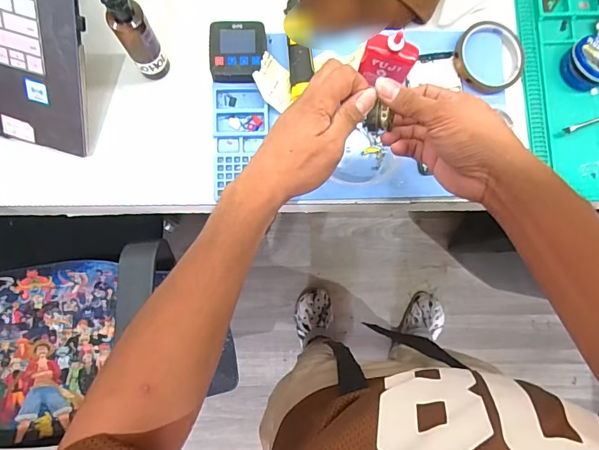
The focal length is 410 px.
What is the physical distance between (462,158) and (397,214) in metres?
0.973

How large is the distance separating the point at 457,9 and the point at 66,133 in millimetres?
510

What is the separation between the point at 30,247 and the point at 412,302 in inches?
39.80

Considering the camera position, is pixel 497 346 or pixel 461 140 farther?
pixel 497 346

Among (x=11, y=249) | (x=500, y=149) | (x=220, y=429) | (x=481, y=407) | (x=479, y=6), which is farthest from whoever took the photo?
(x=220, y=429)

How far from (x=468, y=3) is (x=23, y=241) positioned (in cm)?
84.7

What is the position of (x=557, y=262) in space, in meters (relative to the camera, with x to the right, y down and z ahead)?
(0.192, 0.028, 0.308)

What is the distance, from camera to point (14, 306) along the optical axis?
0.752m

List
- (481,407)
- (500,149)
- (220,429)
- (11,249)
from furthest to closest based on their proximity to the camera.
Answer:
(220,429) > (11,249) > (500,149) > (481,407)

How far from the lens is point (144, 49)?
1.527 ft

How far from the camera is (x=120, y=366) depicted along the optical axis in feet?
0.974

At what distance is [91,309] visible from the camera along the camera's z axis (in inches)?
29.65

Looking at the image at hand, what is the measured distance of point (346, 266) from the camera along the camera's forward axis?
130.9 cm

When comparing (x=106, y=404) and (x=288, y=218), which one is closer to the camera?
(x=106, y=404)

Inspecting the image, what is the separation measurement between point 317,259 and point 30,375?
2.582ft

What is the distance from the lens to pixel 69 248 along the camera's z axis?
824 millimetres

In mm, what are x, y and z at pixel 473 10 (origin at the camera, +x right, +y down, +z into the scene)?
(222, -273, 528)

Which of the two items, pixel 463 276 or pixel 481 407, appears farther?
pixel 463 276

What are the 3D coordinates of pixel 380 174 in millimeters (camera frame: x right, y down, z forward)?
(103, -64, 527)

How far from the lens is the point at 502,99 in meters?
0.536

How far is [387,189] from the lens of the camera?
52.9cm

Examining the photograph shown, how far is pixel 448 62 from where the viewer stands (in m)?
0.533

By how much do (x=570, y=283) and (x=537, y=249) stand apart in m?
0.033
